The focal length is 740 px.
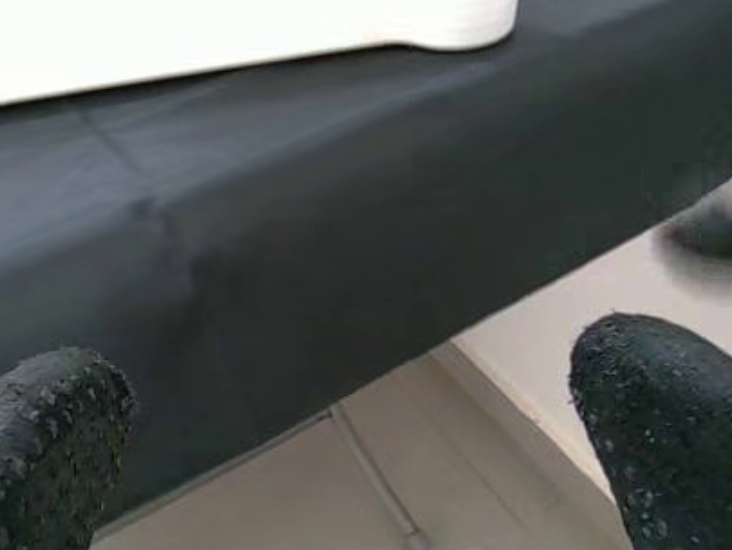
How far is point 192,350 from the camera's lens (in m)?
0.29

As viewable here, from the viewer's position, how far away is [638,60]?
0.36 meters

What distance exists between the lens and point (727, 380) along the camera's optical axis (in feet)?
0.27

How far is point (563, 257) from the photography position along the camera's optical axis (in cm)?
38.2

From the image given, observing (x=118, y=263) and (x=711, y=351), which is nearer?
(x=711, y=351)

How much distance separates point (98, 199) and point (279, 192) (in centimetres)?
7.0

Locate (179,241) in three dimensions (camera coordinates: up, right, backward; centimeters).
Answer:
(1.3, -7.1, -27.5)

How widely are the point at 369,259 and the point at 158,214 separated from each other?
0.09 m

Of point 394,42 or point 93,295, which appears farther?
point 394,42

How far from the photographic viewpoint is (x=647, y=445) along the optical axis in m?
0.09

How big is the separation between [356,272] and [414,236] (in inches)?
1.24

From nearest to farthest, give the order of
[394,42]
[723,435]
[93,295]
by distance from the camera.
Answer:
[723,435]
[93,295]
[394,42]

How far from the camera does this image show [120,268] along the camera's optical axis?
269mm

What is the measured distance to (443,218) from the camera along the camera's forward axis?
0.33 metres

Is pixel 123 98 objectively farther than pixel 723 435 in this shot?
Yes

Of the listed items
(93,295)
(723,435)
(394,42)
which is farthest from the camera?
(394,42)

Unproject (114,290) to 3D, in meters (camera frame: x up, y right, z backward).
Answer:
(-0.006, -0.094, -0.269)

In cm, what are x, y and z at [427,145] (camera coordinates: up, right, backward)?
(5.4, 2.6, -31.8)

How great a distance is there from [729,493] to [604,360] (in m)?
0.03

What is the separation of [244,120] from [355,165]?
56 millimetres

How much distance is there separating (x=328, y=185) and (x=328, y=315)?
57mm

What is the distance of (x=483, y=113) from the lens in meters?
0.33

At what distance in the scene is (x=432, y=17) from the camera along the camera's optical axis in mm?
338
